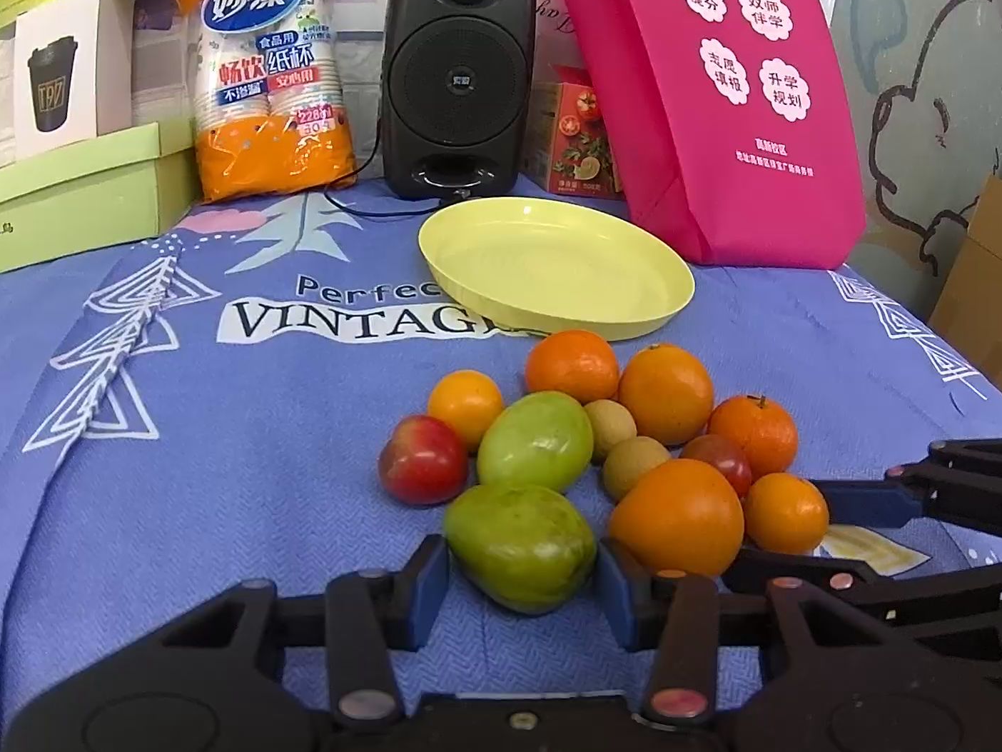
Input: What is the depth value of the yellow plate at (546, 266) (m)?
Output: 0.351m
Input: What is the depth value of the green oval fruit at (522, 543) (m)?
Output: 0.135m
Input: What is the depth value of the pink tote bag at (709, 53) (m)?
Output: 0.378m
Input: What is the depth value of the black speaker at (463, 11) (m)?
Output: 0.339m
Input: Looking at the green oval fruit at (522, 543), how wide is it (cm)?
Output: 4.2cm
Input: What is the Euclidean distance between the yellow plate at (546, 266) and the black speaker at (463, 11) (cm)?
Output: 23.8cm
